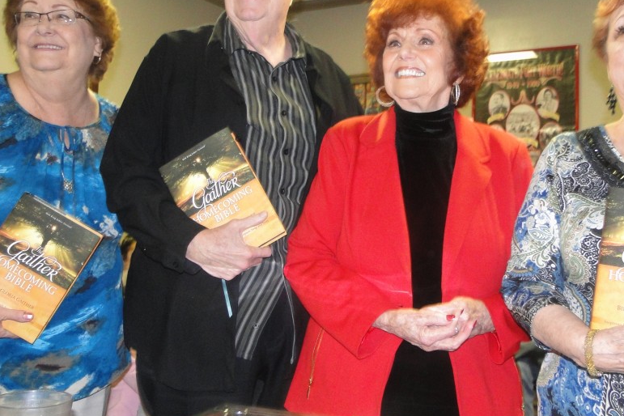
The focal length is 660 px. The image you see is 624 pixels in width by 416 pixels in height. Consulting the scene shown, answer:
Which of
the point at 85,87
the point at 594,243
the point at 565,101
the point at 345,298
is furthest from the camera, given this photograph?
the point at 565,101

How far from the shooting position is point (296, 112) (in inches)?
76.9

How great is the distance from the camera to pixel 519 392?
1.73 meters

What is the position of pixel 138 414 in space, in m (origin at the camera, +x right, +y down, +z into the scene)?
(-0.65, 0.78, 2.55)

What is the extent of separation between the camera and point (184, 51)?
74.8 inches

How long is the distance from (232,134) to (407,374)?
0.75 meters

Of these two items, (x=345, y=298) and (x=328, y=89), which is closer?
(x=345, y=298)

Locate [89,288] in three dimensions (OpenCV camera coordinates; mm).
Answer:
(-621, 224, 1871)

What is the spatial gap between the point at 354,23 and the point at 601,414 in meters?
5.75

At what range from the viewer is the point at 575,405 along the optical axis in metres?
1.43

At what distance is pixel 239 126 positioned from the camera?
1823 millimetres

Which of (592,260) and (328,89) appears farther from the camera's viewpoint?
(328,89)

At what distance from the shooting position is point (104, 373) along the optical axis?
6.26 ft

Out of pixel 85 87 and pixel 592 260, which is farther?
pixel 85 87

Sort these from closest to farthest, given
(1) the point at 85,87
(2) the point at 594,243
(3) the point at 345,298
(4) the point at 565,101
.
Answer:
(2) the point at 594,243
(3) the point at 345,298
(1) the point at 85,87
(4) the point at 565,101

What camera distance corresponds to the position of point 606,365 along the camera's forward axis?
1277mm

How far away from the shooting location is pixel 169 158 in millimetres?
1834

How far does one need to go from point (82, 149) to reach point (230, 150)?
0.51 m

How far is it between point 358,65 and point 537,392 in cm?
544

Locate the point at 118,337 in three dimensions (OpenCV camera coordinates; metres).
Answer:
(-0.56, 0.37, 1.95)

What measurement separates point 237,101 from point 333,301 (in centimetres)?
62

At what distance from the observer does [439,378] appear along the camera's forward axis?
5.45 feet

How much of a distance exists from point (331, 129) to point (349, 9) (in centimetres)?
511
